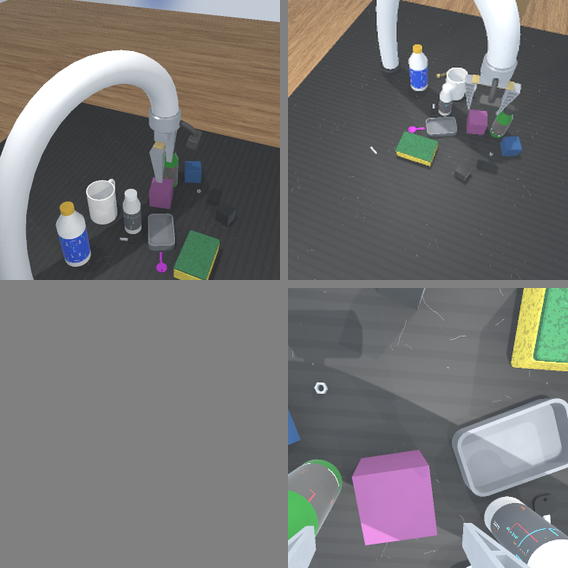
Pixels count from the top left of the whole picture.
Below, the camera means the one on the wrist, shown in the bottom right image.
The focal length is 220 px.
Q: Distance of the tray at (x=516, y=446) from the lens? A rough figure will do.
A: Roughly 23 cm.
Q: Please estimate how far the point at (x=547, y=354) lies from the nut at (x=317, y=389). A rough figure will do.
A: Roughly 19 cm.
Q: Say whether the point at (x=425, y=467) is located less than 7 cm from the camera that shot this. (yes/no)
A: No.
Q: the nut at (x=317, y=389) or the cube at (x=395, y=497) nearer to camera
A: The cube.
